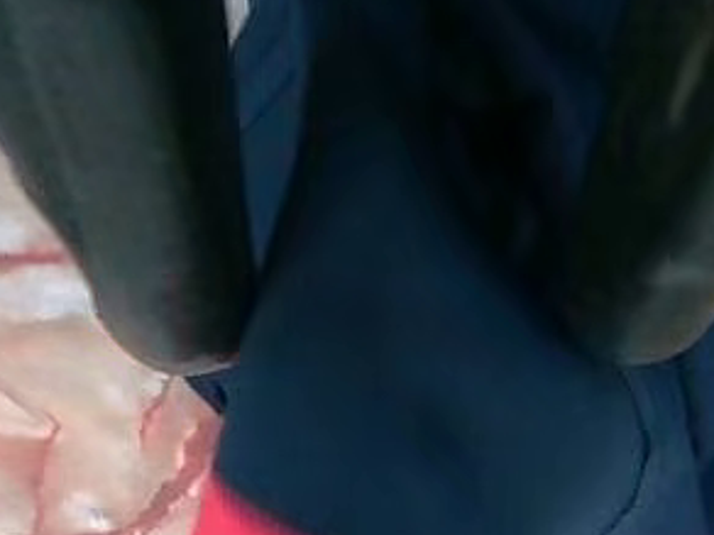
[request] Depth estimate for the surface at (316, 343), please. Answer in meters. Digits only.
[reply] 0.093
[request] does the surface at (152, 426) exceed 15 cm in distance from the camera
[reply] yes
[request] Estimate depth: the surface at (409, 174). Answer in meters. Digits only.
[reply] 0.096
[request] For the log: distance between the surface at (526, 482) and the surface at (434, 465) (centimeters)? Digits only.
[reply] 1.1
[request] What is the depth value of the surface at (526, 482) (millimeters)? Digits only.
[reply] 95
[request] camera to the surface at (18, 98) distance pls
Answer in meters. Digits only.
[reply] 0.067
